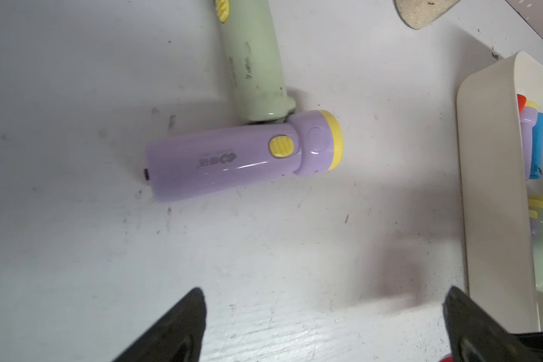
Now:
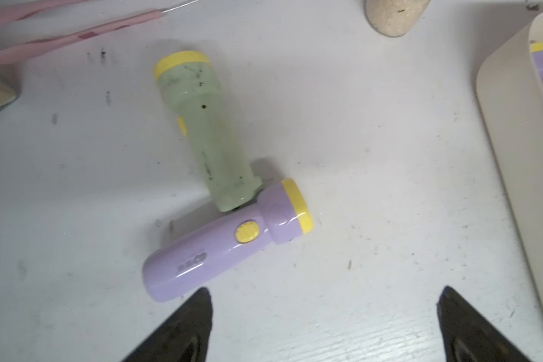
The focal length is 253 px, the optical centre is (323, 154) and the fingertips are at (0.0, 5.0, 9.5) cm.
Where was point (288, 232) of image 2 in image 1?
[318, 163]
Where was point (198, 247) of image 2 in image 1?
[228, 146]
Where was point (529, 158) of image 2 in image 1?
[494, 163]
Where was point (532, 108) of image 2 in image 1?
[506, 121]
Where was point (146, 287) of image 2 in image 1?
[150, 176]
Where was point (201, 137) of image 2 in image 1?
[248, 26]
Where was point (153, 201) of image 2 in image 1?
[155, 86]
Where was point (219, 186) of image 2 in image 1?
[257, 88]
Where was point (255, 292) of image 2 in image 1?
[255, 224]
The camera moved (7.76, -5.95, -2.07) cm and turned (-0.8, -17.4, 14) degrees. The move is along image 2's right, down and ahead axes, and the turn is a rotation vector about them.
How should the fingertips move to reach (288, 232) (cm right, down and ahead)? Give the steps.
In image 1: (318, 163)
Lens distortion: small
With the camera's turn undone = (318, 163) rotated by (0.8, 17.4, -14) degrees = (398, 151)
Disparity in x = 398 - 288 = 110 px
Pixels from centre = 398 - 323 = 75 px
Depth = (focal length * move right - pixels from centre * move ahead) / disparity = (253 * 7.76 - 75 * (-2.07)) / 110 = (1963.28 - (-155.25)) / 110 = 2118.53 / 110 = 19.3 cm
Right of the camera: about -2.6 cm
Down from the camera: about 5.6 cm
Offset = (right, down, depth) - fingertips = (-2.6, 5.6, 19.3) - (0.0, 5.0, 9.5) = (-2.6, 0.6, 9.8) cm
Between the fingers? no
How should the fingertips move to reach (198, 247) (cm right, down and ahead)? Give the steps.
In image 1: (228, 146)
Lens distortion: small
With the camera's turn undone = (228, 146) rotated by (0.8, 17.4, -14) degrees = (309, 156)
Disparity in x = 309 - 198 = 111 px
Pixels from centre = 309 - 323 = -14 px
Depth = (focal length * move right - pixels from centre * move ahead) / disparity = (253 * 7.76 - (-14) * (-2.07)) / 111 = (1963.28 - 28.98) / 111 = 1934.3 / 111 = 17.4 cm
Right of the camera: about -8.6 cm
Down from the camera: about 6.0 cm
Offset = (right, down, depth) - fingertips = (-8.6, 6.0, 17.4) - (0.0, 5.0, 9.5) = (-8.6, 1.0, 7.9) cm
Between the fingers? no
